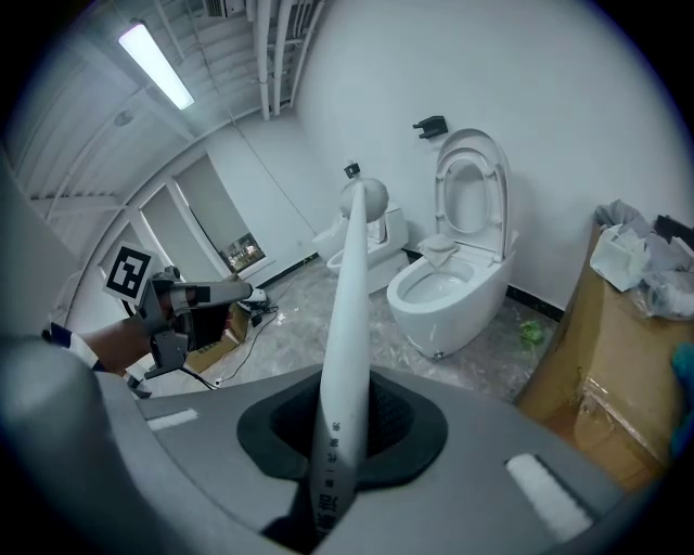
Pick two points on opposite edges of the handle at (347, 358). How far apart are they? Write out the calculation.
Physical size ≈ 2.3 cm
Opposite edges: (324, 356), (368, 360)
Size in pixels = √((368 - 324)² + (360 - 356)²) = 44 px
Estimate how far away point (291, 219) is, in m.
2.574
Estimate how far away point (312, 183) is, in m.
2.465
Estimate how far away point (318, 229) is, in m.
2.773
